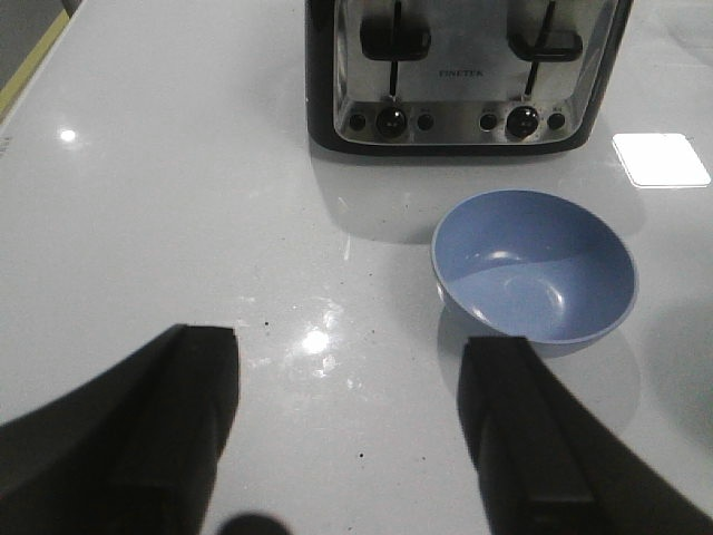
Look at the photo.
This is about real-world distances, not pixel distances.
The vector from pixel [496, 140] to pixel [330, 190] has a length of 15.5cm.
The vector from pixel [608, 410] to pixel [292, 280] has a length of 23.8cm.
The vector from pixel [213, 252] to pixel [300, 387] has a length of 14.2cm.
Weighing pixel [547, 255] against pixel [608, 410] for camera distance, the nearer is pixel [608, 410].
